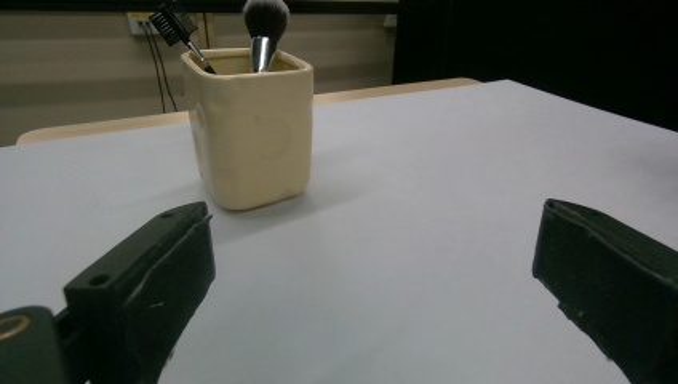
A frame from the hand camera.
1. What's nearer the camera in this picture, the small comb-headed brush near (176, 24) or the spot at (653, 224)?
the small comb-headed brush near (176, 24)
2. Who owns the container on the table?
The photo can't tell me who owns it.
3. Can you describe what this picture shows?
A cream square cup holding a couple of brushes stands on a white tabletop, with dark gripper fingers at the lower left and right.
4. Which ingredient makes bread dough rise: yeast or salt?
Yeast
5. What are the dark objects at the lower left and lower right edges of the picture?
They are the fingers of a gripper.
